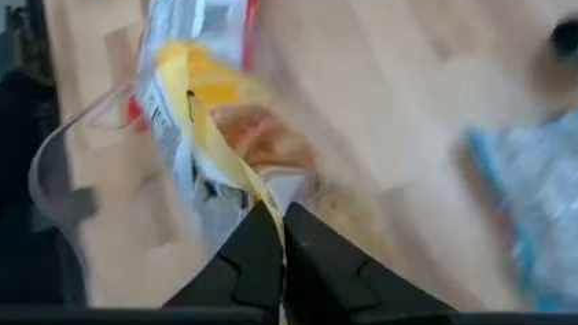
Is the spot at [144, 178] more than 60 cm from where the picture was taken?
No

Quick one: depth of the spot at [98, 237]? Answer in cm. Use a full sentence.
The spot at [98, 237] is at a depth of 35.3 cm.

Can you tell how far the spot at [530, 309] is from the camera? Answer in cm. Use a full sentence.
The camera is separated from the spot at [530, 309] by 30.8 cm.

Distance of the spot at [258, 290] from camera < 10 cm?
Yes

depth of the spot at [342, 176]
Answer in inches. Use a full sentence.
Measured from the camera, the spot at [342, 176] is 13.7 in away.

